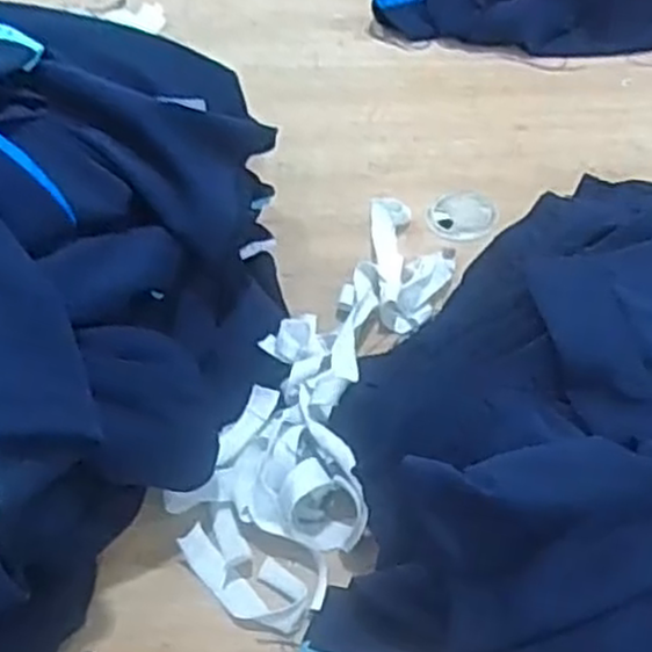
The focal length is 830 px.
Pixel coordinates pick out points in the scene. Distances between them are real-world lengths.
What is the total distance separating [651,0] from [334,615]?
76.7 cm

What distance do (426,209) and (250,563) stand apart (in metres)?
0.385

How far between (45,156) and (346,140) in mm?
390

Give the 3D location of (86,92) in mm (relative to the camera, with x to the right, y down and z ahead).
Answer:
(-152, -145, 606)

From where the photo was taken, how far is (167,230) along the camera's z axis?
24.06 inches

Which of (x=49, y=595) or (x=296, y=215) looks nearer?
(x=49, y=595)

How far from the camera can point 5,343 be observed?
0.472 meters

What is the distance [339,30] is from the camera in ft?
3.328

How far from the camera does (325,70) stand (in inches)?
37.86

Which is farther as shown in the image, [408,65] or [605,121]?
[408,65]

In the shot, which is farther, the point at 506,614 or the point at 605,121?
the point at 605,121

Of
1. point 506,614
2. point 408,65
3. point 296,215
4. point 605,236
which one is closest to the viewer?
point 506,614

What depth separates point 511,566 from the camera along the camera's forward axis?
448 mm

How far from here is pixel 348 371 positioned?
0.628 metres

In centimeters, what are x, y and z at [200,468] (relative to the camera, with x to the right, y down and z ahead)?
(-8.2, 9.7, 55.8)

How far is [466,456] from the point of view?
49.2 cm

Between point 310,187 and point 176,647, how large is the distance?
460 millimetres

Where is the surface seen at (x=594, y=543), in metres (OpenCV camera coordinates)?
(0.151, 0.122, 0.440)

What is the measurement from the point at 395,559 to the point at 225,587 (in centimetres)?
13.1

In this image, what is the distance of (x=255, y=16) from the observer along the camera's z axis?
104.4 centimetres

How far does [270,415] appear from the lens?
0.627 meters

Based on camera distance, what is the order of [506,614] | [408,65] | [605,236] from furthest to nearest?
[408,65]
[605,236]
[506,614]

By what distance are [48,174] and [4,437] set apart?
168 millimetres
